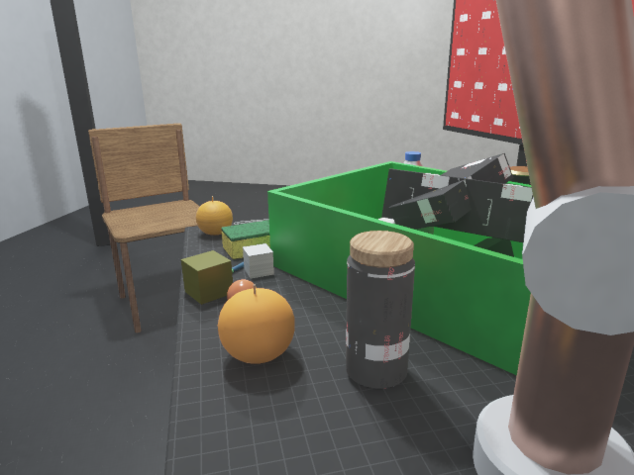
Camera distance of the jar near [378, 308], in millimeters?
420 millimeters.
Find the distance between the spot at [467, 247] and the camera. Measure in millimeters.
481 millimeters.
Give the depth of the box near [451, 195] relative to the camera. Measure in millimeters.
584 millimeters.
